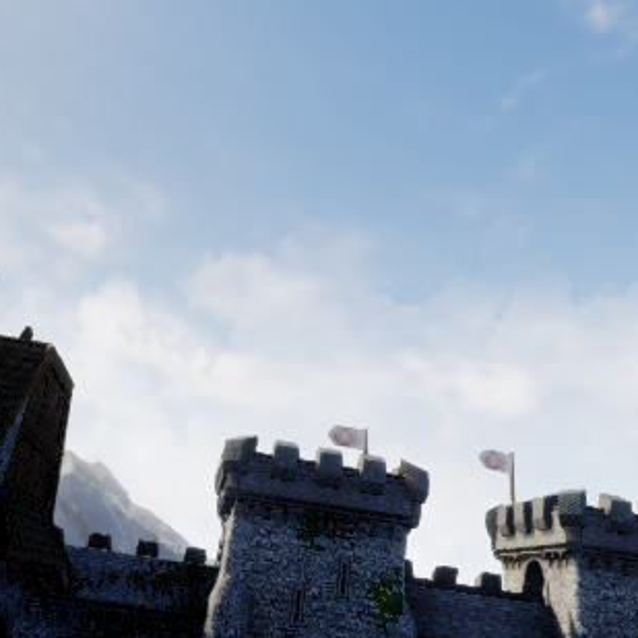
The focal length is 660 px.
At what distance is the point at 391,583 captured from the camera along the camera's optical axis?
37117 mm

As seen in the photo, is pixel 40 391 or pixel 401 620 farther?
pixel 401 620

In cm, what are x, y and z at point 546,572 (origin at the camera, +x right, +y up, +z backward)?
(1385, -1554, -4243)

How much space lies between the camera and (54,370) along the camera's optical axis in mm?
14615

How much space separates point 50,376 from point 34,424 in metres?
1.24

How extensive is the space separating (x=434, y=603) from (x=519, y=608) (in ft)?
17.0

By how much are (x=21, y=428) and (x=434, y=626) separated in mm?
33092

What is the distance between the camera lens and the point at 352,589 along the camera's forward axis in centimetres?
3661

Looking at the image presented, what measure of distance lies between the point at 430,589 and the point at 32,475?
3095 cm

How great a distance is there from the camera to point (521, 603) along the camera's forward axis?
40868 millimetres

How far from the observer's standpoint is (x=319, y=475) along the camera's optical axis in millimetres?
37463

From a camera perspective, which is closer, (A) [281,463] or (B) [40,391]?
(B) [40,391]

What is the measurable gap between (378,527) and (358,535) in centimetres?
129

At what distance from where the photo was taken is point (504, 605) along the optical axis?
4063 centimetres

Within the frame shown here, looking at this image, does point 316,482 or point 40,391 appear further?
point 316,482

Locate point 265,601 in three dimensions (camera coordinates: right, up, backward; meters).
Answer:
(-2.92, -14.79, -35.52)

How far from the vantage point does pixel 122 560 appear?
37220 millimetres

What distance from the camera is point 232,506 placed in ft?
124

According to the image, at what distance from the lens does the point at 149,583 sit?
3709cm

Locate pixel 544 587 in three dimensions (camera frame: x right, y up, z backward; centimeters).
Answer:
(1362, -1630, -4215)

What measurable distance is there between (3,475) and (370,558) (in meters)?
28.4
